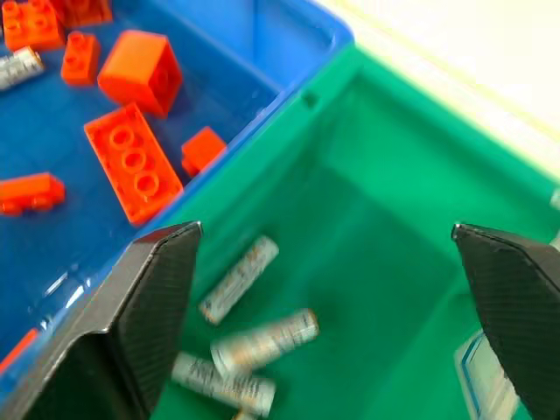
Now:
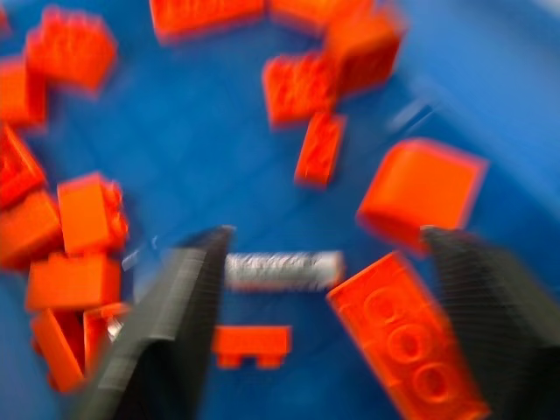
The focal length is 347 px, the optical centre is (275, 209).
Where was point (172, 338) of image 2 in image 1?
on the gripper
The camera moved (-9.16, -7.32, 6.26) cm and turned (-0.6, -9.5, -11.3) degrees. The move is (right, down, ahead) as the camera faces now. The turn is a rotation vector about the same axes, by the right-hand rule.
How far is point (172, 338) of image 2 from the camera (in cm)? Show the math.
Same point in image 1: it moves with the camera, so can't triangulate
Estimated depth ≈ 5.9 cm
